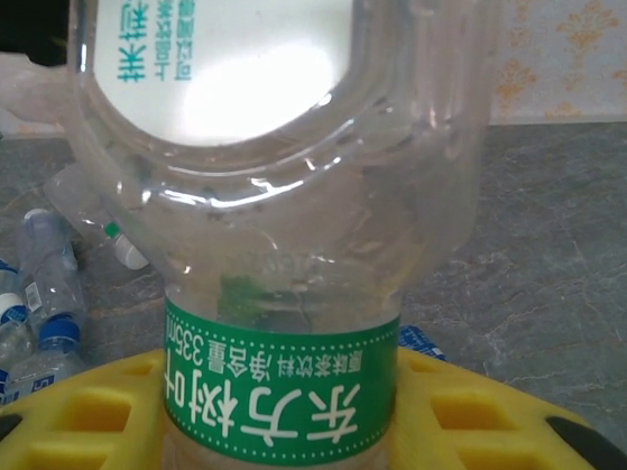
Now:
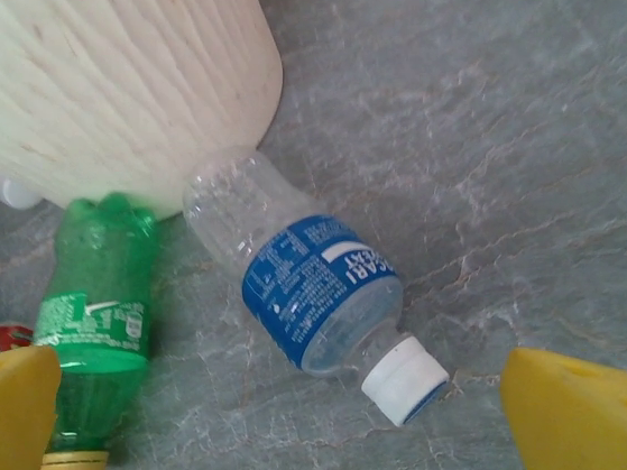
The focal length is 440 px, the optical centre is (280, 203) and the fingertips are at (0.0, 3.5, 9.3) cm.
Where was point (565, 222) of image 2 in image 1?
[559, 377]
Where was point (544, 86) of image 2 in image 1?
[549, 280]
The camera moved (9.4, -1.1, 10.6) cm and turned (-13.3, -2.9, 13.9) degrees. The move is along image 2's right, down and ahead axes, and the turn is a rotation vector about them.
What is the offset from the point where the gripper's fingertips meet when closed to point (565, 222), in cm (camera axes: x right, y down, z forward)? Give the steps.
In image 1: (559, 377)
Lens distortion: small
Without the rotation = (559, 377) rotated by (13.3, 2.9, -13.9) degrees = (599, 200)
Disparity in x = 599 - 565 = 34 px
Pixels from centre = 599 - 280 = 319 px
Depth = (focal length × move right - pixels from centre × move ahead) / disparity = (440 × 9.4 - 319 × 10.6) / 34 = (4136 - 3381.4) / 34 = 754.6 / 34 = 22.2 cm
Right of the camera ≈ 14.6 cm
Down from the camera ≈ 1.0 cm
Offset = (right, down, depth) - fingertips = (14.6, 1.0, 22.2) - (0.0, 3.5, 9.3) = (14.6, -2.5, 12.9) cm
Between the fingers? no
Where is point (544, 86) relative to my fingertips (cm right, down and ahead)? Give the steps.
In image 1: (549, 280)
Lens distortion: small
Without the rotation = (549, 280) rotated by (13.3, 2.9, -13.9) degrees = (580, 107)
Disparity in x = 580 - 544 = 36 px
Pixels from centre = 580 - 280 = 300 px
Depth = (focal length × move right - pixels from centre × move ahead) / disparity = (440 × 9.4 - 300 × 10.6) / 36 = (4136 - 3180) / 36 = 956 / 36 = 26.6 cm
Right of the camera ≈ 16.1 cm
Down from the camera ≈ -7.2 cm
Offset = (right, down, depth) - fingertips = (16.1, -7.2, 26.6) - (0.0, 3.5, 9.3) = (16.1, -10.7, 17.3) cm
Between the fingers? no
